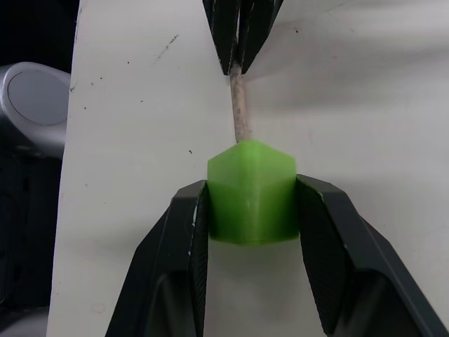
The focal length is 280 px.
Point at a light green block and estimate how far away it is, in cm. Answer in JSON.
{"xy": [251, 177], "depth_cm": 8.1}
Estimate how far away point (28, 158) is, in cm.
27.3
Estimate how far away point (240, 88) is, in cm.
11.0
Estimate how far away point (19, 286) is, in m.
0.240
